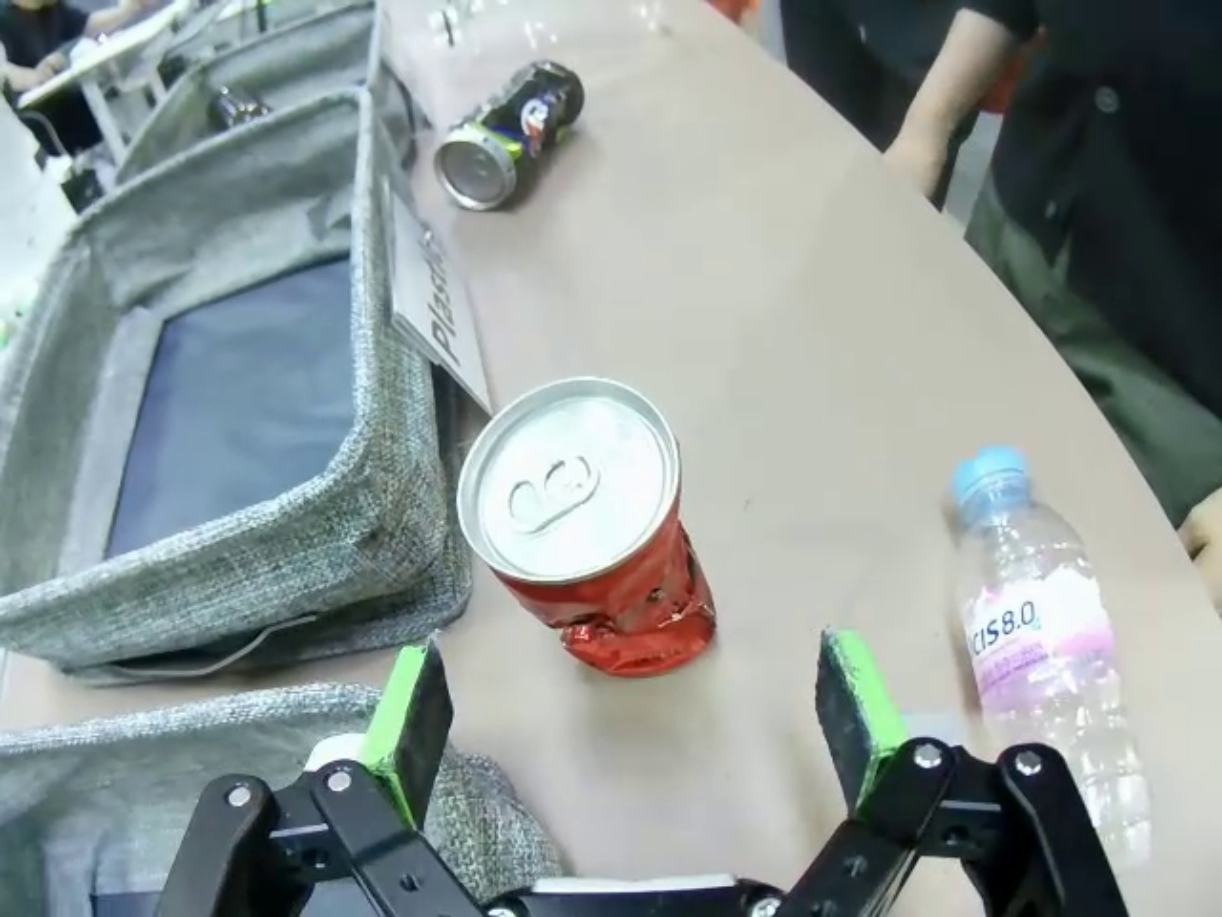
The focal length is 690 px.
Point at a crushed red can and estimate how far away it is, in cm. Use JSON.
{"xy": [569, 476], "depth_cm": 15.6}
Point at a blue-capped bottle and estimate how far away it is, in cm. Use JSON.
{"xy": [1037, 625], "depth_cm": 19.2}
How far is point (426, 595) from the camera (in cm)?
25.8
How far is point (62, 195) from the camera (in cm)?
54.8
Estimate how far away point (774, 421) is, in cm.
31.3
